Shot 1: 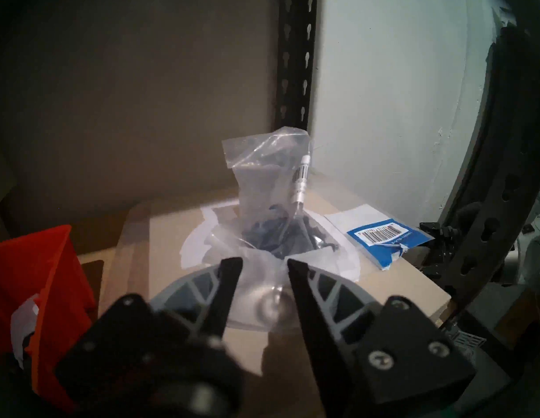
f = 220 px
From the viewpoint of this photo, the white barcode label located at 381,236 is 173 mm away.
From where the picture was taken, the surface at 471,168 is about 622 mm away.
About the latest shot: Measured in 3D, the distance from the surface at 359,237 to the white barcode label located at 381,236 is 20 mm.
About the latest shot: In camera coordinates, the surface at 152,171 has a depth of 298 mm.
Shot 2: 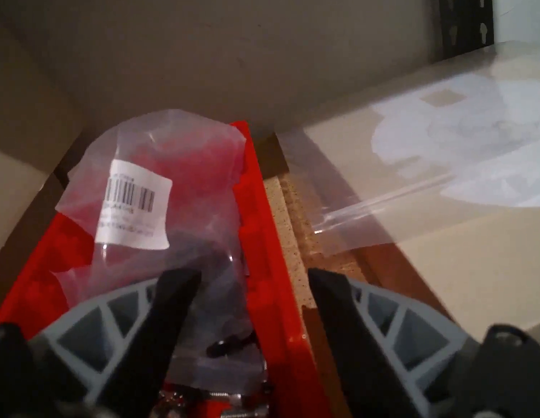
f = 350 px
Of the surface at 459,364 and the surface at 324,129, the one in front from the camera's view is the surface at 459,364.
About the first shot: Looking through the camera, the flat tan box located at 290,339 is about 107 mm away.
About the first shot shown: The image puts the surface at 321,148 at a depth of 421 mm.
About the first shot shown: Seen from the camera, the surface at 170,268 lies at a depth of 144 mm.
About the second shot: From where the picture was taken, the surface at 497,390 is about 61 mm away.
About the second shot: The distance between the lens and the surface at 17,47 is 242 mm.
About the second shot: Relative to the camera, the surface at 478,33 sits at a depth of 333 mm.
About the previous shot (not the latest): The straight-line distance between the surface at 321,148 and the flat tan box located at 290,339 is 377 mm.
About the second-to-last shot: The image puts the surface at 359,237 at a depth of 172 mm.
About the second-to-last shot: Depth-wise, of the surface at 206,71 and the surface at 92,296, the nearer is the surface at 92,296.
